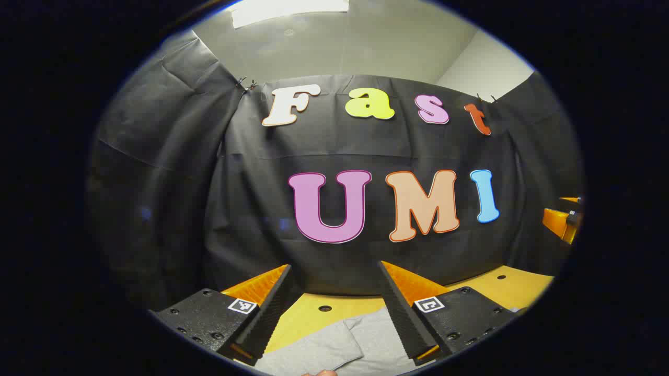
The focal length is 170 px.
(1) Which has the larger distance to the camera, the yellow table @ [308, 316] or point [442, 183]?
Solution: Probably point [442, 183].
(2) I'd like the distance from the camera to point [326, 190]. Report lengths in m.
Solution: 0.631 meters or so.
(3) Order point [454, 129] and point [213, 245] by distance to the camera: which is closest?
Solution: It's point [213, 245].
